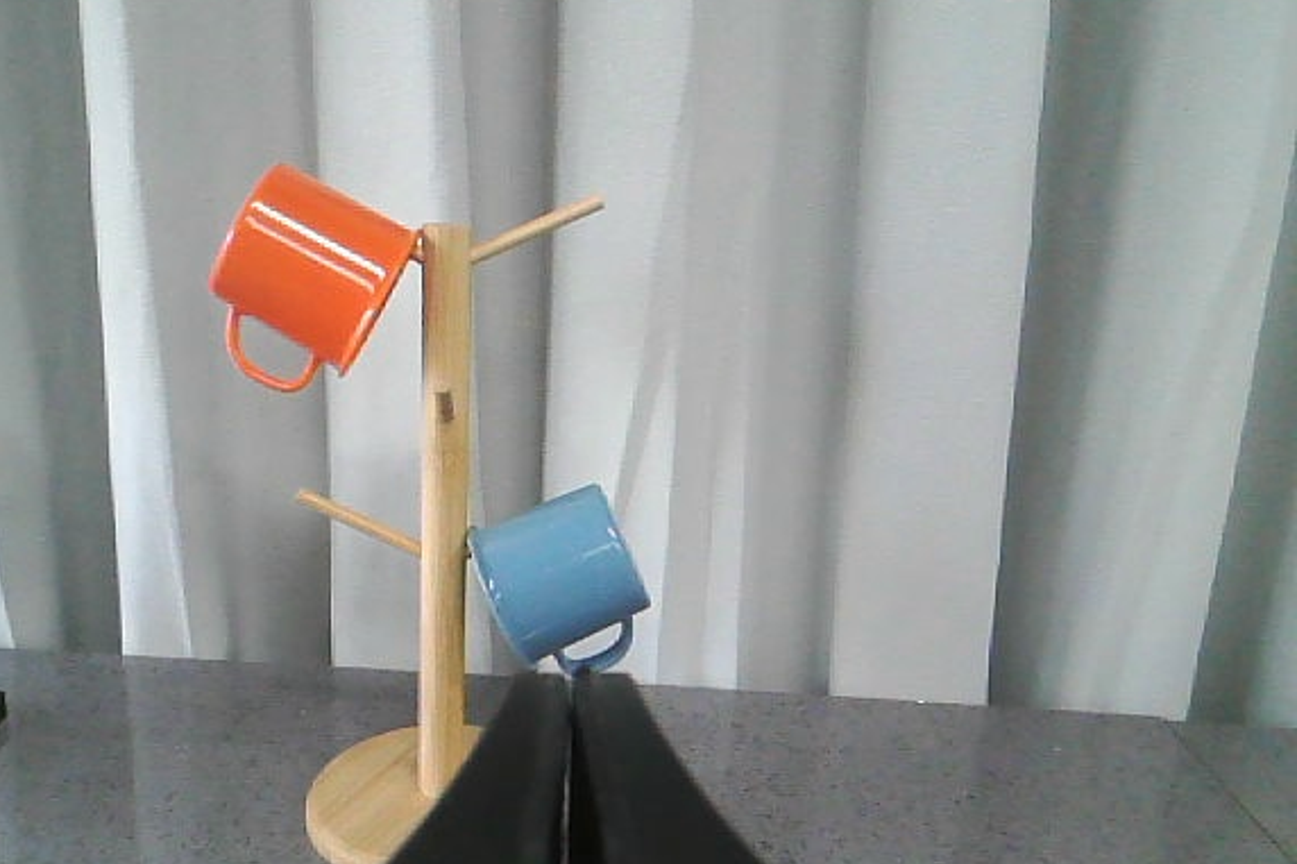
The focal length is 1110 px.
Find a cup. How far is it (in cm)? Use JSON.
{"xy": [311, 261], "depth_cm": 45.6}
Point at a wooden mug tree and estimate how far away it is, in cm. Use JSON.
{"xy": [373, 794], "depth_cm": 56.1}
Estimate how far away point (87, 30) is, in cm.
59.4
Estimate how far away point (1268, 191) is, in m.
0.586
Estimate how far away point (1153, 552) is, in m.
0.657
